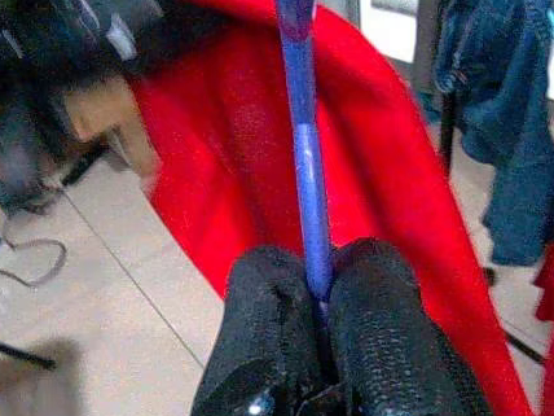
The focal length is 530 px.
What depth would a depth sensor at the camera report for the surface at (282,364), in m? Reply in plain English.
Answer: Around 0.062 metres.
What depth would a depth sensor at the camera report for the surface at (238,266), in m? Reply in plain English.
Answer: Around 0.085 metres.
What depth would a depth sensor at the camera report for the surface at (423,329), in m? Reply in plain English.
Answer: Around 0.067 metres.
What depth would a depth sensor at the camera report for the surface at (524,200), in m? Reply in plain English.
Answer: Around 0.619 metres.
